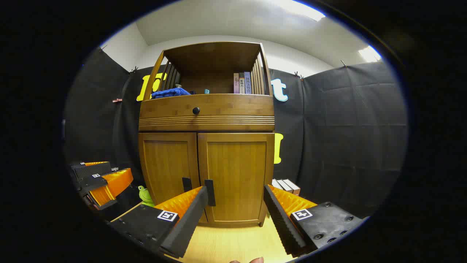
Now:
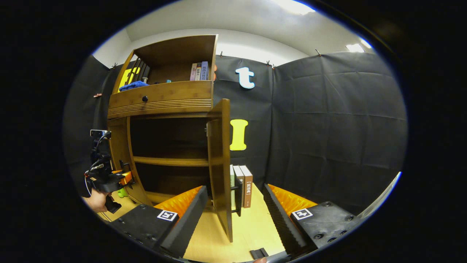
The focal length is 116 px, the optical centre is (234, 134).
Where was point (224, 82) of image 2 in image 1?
hidden
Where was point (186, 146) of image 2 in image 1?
hidden
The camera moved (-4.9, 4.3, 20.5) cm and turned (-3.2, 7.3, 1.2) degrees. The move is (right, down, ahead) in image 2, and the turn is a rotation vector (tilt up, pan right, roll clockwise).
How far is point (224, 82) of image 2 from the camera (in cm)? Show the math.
In image 1: hidden, so can't triangulate
Depth ≈ 100.5 cm
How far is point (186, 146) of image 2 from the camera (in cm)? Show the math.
In image 1: hidden, so can't triangulate
Depth ≈ 80.6 cm
